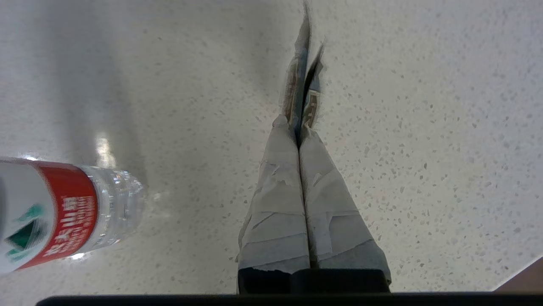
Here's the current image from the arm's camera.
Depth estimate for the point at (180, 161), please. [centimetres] 23.6
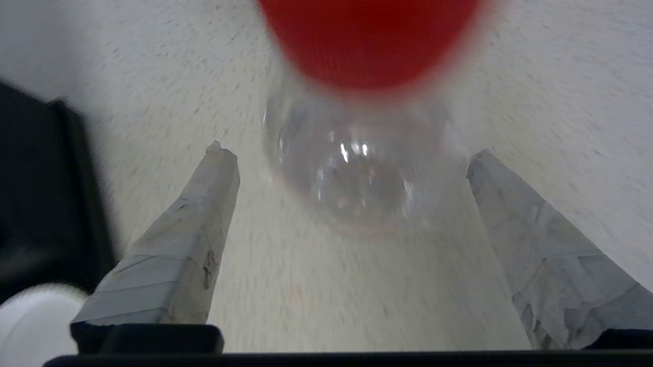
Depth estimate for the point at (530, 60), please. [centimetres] 24.4
